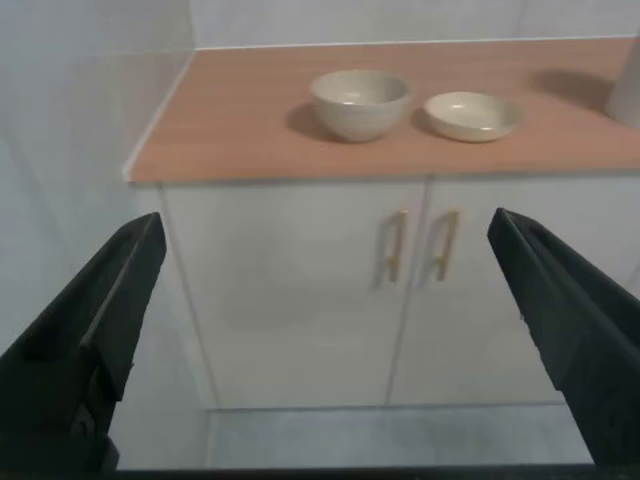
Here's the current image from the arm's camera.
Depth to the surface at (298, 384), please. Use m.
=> 0.95 m.
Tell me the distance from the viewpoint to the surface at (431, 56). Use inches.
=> 38 in.
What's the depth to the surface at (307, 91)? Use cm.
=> 79 cm.
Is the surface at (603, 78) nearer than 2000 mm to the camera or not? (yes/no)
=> Yes.
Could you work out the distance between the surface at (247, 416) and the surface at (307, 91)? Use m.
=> 0.80 m.
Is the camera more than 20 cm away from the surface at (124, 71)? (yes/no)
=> Yes.
